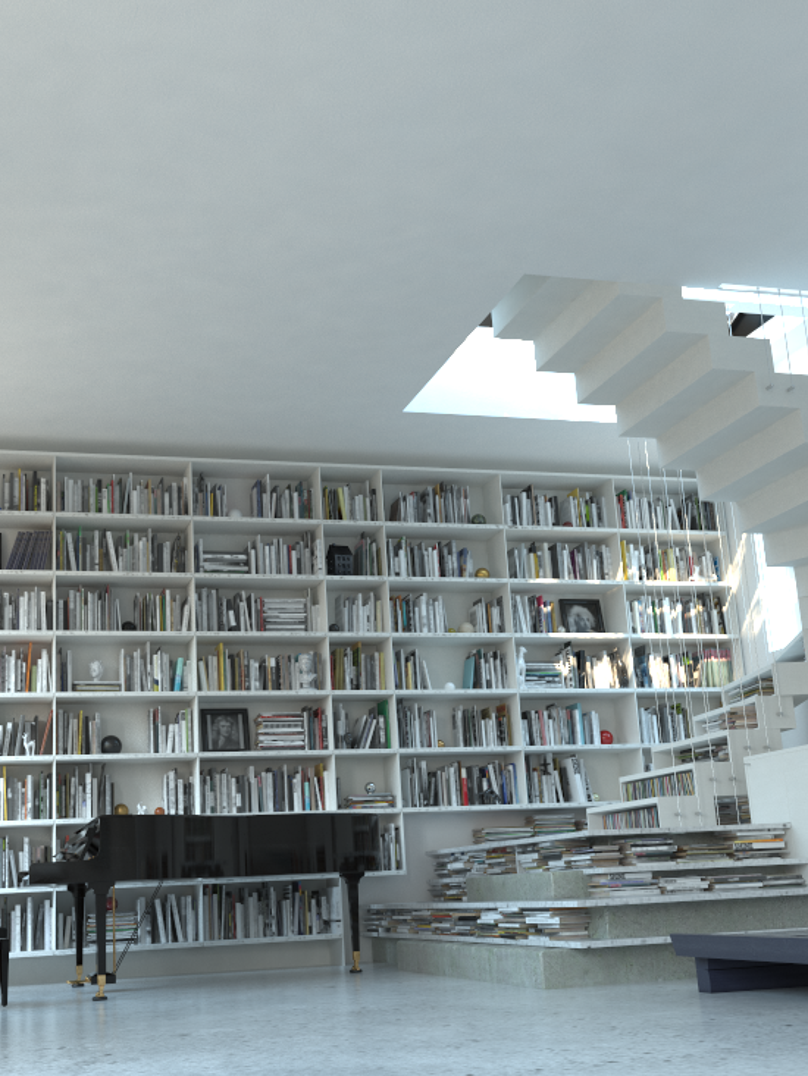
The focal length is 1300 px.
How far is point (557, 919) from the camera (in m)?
5.61
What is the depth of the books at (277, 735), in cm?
812.8
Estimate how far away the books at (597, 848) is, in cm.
639.8
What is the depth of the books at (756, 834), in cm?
650.8
